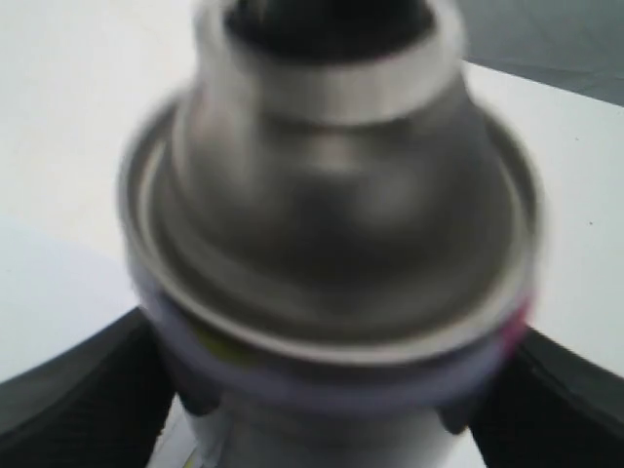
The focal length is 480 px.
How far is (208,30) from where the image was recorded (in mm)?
389

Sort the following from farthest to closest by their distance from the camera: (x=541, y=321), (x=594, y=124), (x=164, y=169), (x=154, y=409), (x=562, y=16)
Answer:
(x=562, y=16)
(x=594, y=124)
(x=164, y=169)
(x=541, y=321)
(x=154, y=409)

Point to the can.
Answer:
(331,224)

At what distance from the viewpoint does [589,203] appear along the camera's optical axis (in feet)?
0.844

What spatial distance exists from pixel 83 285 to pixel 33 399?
0.160 m

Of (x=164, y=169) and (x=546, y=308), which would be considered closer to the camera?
(x=546, y=308)

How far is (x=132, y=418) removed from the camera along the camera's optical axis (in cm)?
8.9

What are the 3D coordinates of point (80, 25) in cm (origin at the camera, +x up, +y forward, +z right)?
(15.4, 39.3, -18.7)

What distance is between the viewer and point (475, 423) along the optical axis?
105 millimetres

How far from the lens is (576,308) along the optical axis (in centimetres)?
21.1

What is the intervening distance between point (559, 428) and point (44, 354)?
186 millimetres

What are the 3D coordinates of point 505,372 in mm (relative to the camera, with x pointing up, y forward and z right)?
(-29, 91, 36)

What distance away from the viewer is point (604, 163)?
28.1 centimetres

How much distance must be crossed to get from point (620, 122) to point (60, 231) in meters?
0.335

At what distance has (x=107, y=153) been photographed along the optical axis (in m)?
0.280

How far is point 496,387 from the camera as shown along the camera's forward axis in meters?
0.094

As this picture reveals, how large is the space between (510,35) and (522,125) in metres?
0.352

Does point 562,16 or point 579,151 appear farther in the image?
point 562,16
